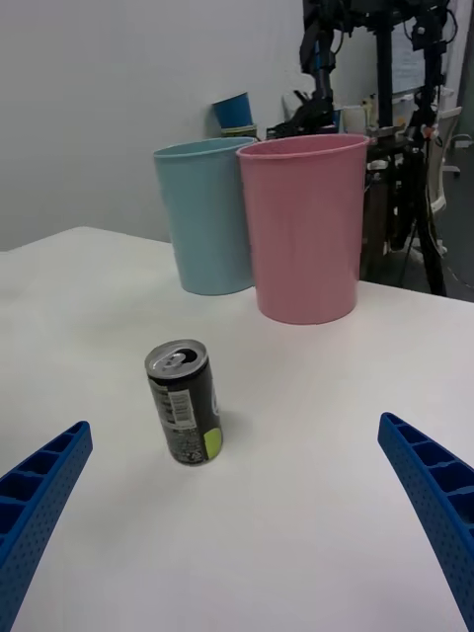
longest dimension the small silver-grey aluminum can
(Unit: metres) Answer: Roughly 0.115 m.
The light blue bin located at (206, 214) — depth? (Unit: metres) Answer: Roughly 0.570 m from the viewpoint.
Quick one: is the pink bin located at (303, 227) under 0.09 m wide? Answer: No.
